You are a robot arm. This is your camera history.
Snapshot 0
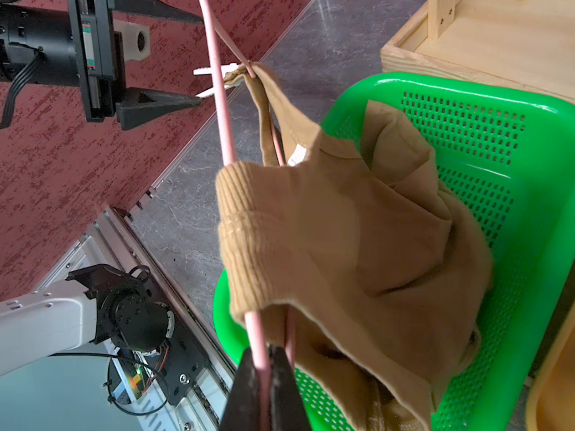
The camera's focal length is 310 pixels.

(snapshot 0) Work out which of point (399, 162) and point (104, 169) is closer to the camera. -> point (399, 162)
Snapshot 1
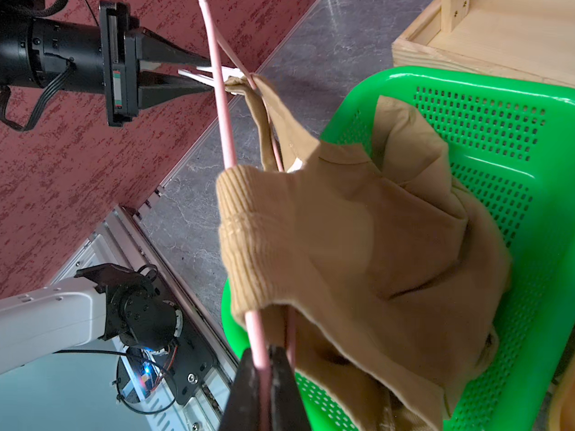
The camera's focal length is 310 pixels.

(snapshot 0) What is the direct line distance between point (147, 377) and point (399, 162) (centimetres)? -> 44.6
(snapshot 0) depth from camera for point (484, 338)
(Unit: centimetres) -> 29.8
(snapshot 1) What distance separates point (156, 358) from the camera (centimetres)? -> 44.1
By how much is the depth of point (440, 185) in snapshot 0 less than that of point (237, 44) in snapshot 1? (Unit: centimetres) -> 28.3
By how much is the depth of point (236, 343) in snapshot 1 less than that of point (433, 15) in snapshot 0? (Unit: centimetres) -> 17.0
